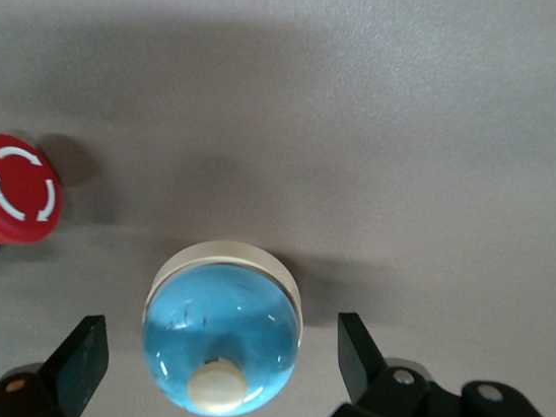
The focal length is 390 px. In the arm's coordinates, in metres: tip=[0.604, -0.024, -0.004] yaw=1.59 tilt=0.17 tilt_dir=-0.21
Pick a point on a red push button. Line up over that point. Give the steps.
Red push button: pixel (3, 194)
Going straight down, the gripper lands at: (221, 321)
Offset right in the picture ≈ -0.065 m
Offset up in the picture ≈ 0.065 m
Picture right, in the arm's axes = (cos(yaw), sin(yaw)) = (cos(1.59), sin(1.59)) = (-0.019, 1.000)
Picture up, in the arm's axes = (-sin(yaw), cos(yaw)) = (-1.000, -0.019)
Move = offset right · picture right + offset up · picture up = -0.065 · (-0.019, 1.000) + 0.065 · (-1.000, -0.019) = (-0.064, -0.066) m
Goal = tip + move = (0.604, -0.024) + (-0.064, -0.066) = (0.540, -0.090) m
Distance to move = √((-0.064)² + (-0.066)²) = 0.092 m
Lined up to begin with (within 0.02 m)? 0.092 ≥ 0.02, so no
